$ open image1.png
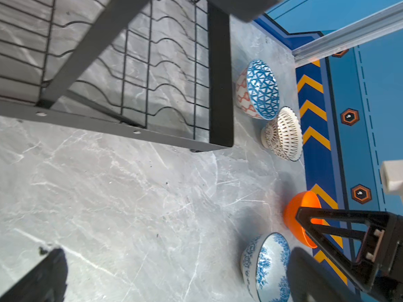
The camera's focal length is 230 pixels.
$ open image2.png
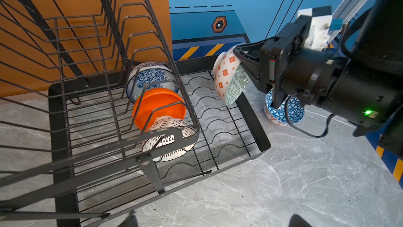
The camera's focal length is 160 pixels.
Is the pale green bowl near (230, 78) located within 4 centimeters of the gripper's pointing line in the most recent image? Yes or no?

No

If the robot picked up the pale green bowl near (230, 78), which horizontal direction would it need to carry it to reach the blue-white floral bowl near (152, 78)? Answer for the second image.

Left

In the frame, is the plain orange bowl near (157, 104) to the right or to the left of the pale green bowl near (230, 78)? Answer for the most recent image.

Left

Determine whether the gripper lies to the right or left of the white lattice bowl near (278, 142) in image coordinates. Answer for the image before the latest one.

Left

